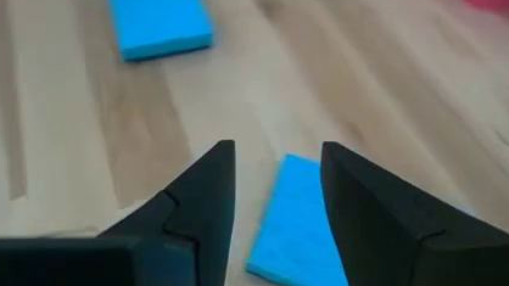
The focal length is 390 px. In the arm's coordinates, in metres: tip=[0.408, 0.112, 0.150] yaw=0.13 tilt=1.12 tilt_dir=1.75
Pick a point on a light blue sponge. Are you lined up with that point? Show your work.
Light blue sponge: at (161, 21)
Going straight down, the gripper lands at: (284, 277)
Offset right in the image ≈ -0.073 m
Offset up in the image ≈ 0.162 m
Image right, in the arm's axes = (cos(yaw), sin(yaw)) = (cos(0.13), sin(0.13)) = (0.992, 0.130)
Image up, in the arm's axes = (-sin(yaw), cos(yaw)) = (-0.130, 0.992)
Move = offset right * image right + offset up * image up = -0.073 * (0.992, 0.130) + 0.162 * (-0.130, 0.992) = (-0.093, 0.151) m
Target = tip + move = (0.408, 0.112) + (-0.093, 0.151) = (0.315, 0.263) m
Distance to move = sqrt((-0.093)^2 + 0.151^2) = 0.177 m
Lined up (within 0.02 m)? 0.177 >= 0.02, so no
